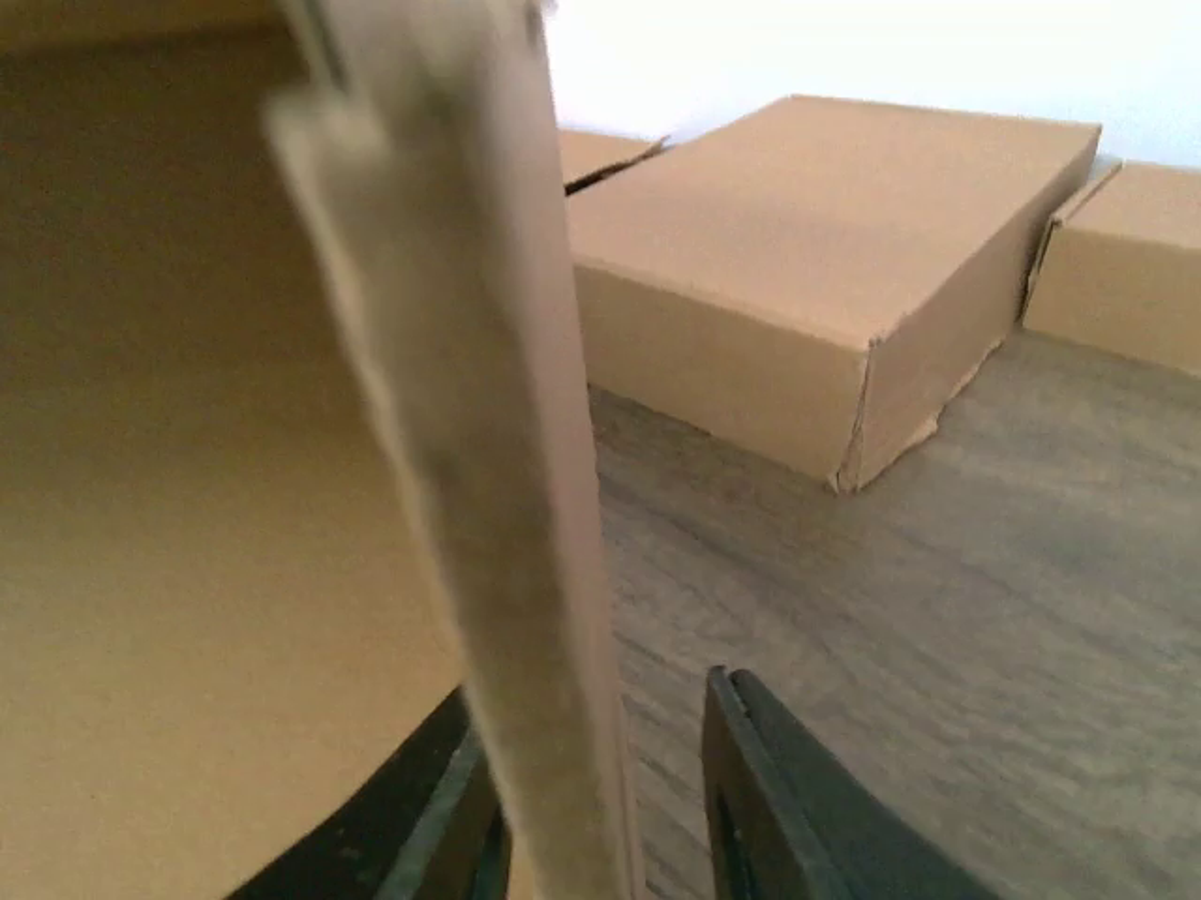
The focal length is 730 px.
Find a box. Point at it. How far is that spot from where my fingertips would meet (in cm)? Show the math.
Where the fingertips would meet: pixel (609, 714), depth ≈ 9.5 cm
Box: pixel (798, 280), depth ≈ 26.8 cm
Ahead = object depth − fingertip depth = 26.8 − 9.5 = 17.3 cm
Right of the fingertips ≈ 7.2 cm
Down from the fingertips ≈ -9.7 cm
Distance = √(ahead² + right² + down²) = √(17.3² + 7.2² + (-9.7)²) = 21.1 cm
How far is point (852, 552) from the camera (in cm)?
24.5
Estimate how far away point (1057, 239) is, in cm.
31.4
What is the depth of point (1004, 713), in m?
0.196
